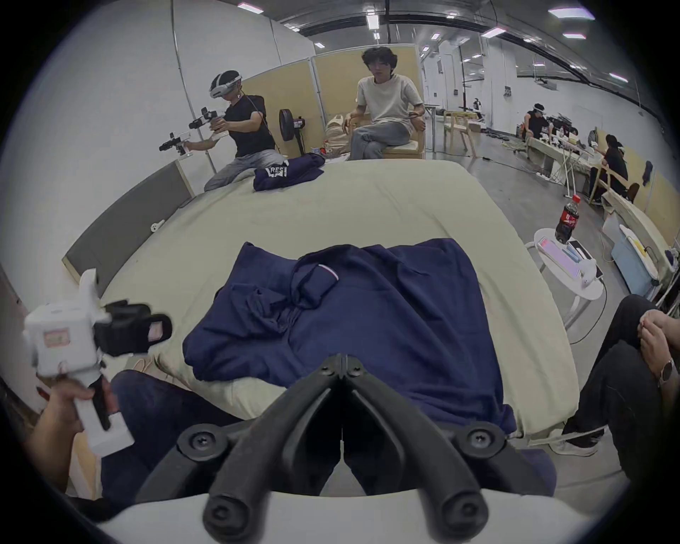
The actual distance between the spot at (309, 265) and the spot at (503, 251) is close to 0.46 m.
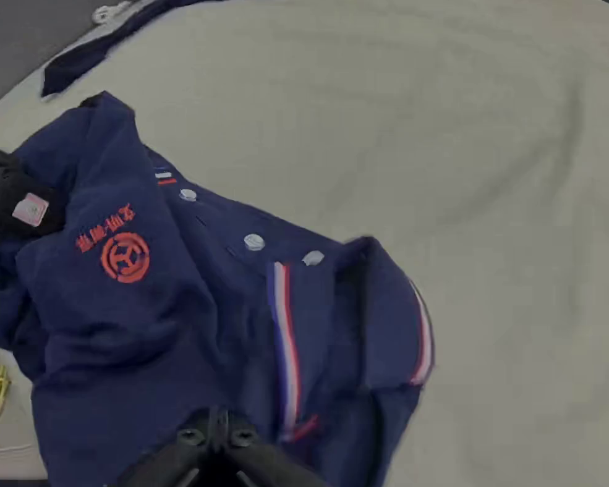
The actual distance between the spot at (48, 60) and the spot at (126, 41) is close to 0.46 m.
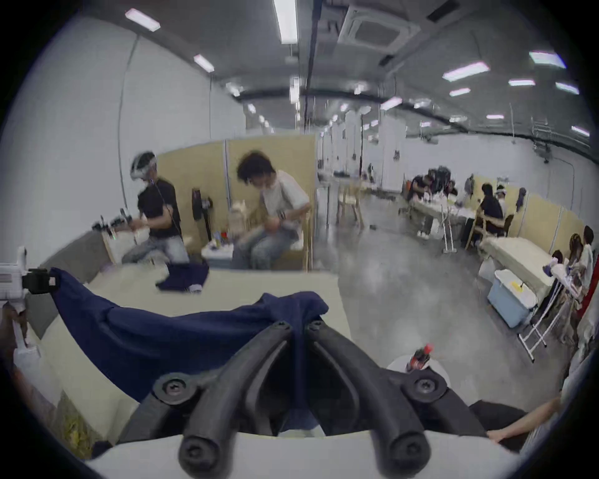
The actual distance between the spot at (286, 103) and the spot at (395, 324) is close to 7.64 m.
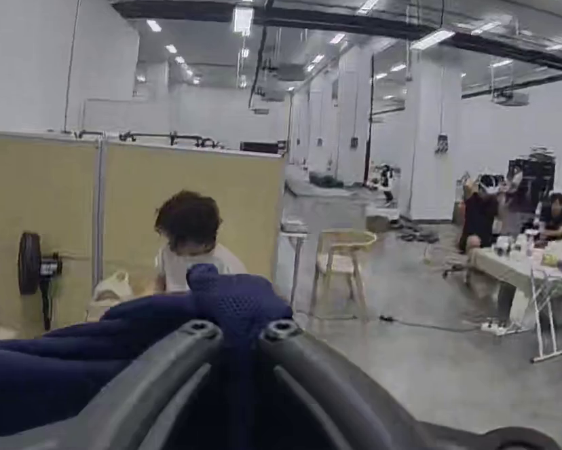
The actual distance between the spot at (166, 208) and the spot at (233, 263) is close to 0.36 m.
